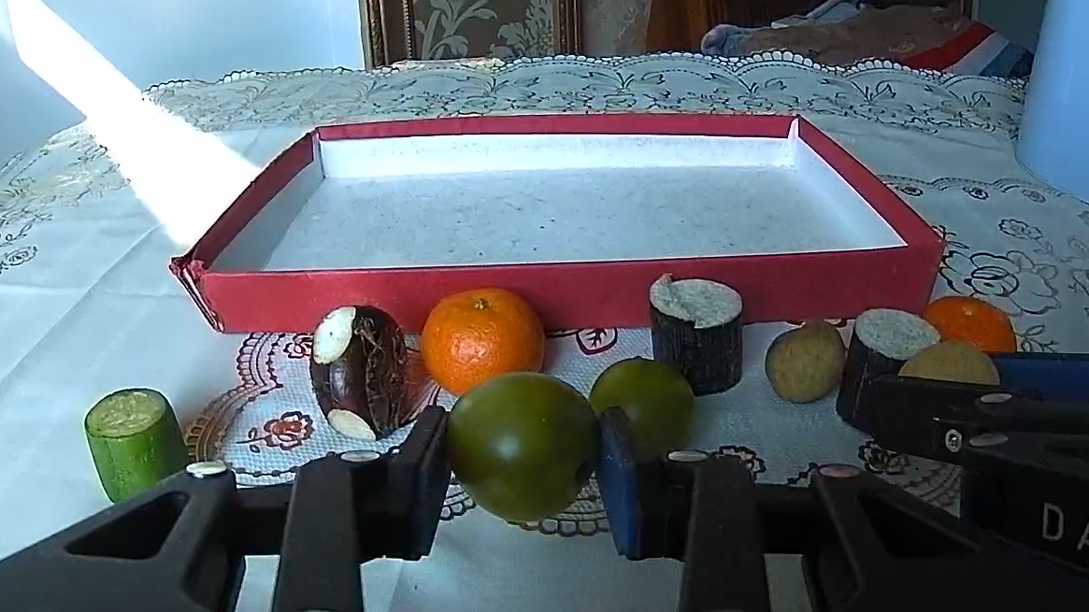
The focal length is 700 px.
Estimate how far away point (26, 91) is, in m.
0.723
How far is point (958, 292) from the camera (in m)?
0.288
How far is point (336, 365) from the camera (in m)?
0.212
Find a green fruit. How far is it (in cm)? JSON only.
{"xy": [522, 433], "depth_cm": 13.5}
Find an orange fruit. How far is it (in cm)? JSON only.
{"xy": [485, 332], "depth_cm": 23.2}
